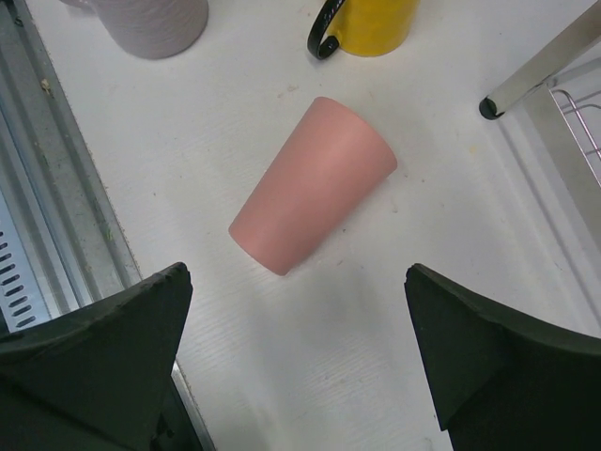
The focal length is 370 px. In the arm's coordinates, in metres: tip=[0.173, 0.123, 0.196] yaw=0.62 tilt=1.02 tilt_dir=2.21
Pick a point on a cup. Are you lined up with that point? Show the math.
Cup: pixel (334, 159)
Going straight down, the gripper lands at: (303, 276)
Offset right in the picture ≈ 0.022 m
Offset up in the picture ≈ 0.080 m
Picture right, in the arm's axes = (cos(yaw), sin(yaw)) = (cos(0.62), sin(0.62)) = (0.814, 0.581)
Picture up, in the arm's axes = (-sin(yaw), cos(yaw)) = (-0.581, 0.814)
Move = offset right × picture right + offset up × picture up = 0.022 × (0.814, 0.581) + 0.080 × (-0.581, 0.814) = (-0.029, 0.078) m
New position = tip + move = (0.173, 0.123) + (-0.029, 0.078) = (0.144, 0.201) m
Distance to move = √((-0.029)² + 0.078²) = 0.083 m
Lined up (within 0.02 m)? 0.083 ≥ 0.02, so no
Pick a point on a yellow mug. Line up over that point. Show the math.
Yellow mug: pixel (366, 27)
Going straight down, the gripper lands at: (303, 276)
Offset right in the picture ≈ 0.054 m
Offset up in the picture ≈ 0.217 m
Picture right, in the arm's axes = (cos(yaw), sin(yaw)) = (cos(0.62), sin(0.62)) = (0.814, 0.581)
Picture up, in the arm's axes = (-sin(yaw), cos(yaw)) = (-0.581, 0.814)
Move = offset right × picture right + offset up × picture up = 0.054 × (0.814, 0.581) + 0.217 × (-0.581, 0.814) = (-0.082, 0.208) m
New position = tip + move = (0.173, 0.123) + (-0.082, 0.208) = (0.091, 0.331) m
Distance to move = √((-0.082)² + 0.208²) = 0.224 m
Lined up to begin with (within 0.02 m)? 0.224 ≥ 0.02, so no
